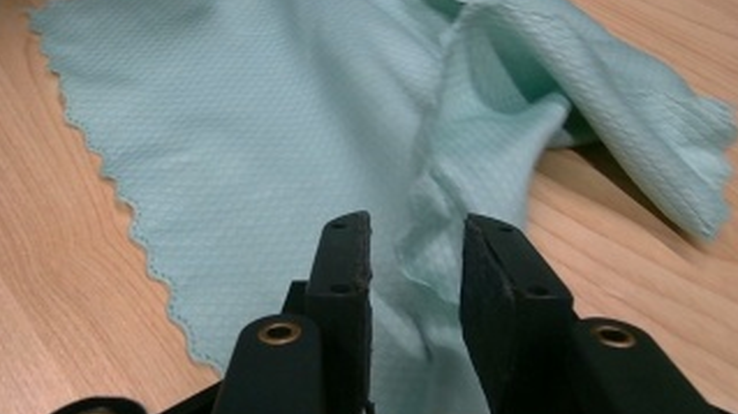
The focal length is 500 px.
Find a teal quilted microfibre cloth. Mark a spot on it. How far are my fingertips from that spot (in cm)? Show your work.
Where the fingertips would meet: at (416, 269), depth ≈ 11.2 cm
Teal quilted microfibre cloth: at (297, 93), depth ≈ 17.7 cm
Ahead = object depth - fingertip depth = 17.7 - 11.2 = 6.5 cm
Right of the fingertips ≈ -3.7 cm
Down from the fingertips ≈ -5.8 cm
Total distance = sqrt(ahead^2 + right^2 + down^2) = sqrt(6.5^2 + (-3.7)^2 + (-5.8)^2) = 9.5 cm
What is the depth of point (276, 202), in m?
0.15
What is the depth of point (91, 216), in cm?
14.7
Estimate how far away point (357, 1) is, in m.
0.19
